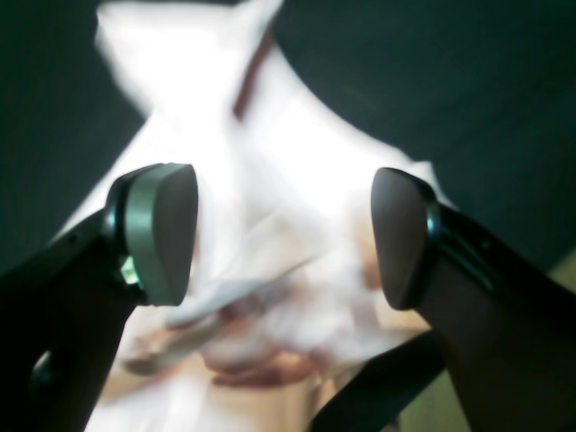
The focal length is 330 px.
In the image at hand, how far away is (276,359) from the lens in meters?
0.183

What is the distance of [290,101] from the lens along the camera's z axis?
16.6cm

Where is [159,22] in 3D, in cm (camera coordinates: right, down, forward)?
(-6.4, -9.7, 16.2)

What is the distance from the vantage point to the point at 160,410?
0.189 meters

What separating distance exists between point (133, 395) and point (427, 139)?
0.708ft

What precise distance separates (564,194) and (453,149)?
0.201 ft

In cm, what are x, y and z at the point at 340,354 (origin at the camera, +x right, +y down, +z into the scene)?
(2.9, 7.6, 18.2)

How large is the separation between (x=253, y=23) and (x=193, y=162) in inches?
2.96

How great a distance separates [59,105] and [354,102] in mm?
155

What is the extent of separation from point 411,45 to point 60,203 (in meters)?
0.201

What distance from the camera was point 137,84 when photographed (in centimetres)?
16.8

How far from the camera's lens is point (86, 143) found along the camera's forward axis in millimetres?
174

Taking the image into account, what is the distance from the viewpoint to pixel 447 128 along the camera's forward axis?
16.6 centimetres

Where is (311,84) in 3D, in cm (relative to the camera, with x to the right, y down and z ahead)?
(1.1, -6.6, 16.5)

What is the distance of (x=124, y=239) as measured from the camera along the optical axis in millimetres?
69

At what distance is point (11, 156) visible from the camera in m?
0.177

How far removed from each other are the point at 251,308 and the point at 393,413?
0.327ft

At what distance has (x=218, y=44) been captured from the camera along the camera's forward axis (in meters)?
0.163
